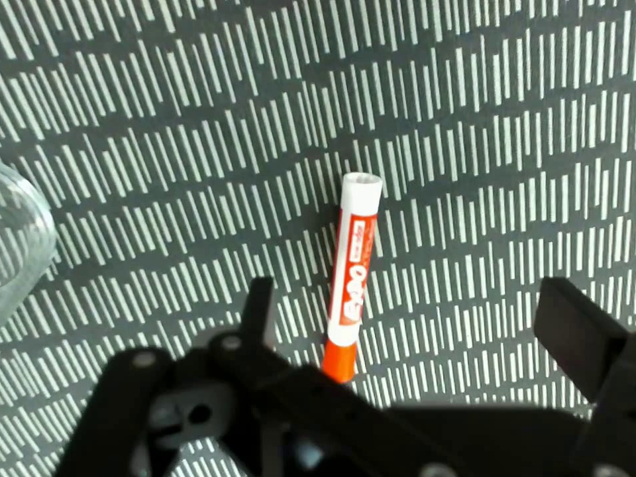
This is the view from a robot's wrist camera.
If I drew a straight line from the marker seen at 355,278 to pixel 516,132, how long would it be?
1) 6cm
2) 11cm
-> 2) 11cm
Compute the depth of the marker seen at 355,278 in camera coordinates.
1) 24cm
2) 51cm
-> 1) 24cm
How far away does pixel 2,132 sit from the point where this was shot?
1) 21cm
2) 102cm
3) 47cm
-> 1) 21cm
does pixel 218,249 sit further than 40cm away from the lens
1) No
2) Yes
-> 1) No
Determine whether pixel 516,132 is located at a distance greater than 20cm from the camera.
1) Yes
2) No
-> 1) Yes
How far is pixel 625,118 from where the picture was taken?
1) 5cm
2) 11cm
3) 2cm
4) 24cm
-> 4) 24cm
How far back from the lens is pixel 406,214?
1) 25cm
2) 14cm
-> 1) 25cm
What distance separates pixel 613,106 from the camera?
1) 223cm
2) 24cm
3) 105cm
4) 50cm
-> 2) 24cm
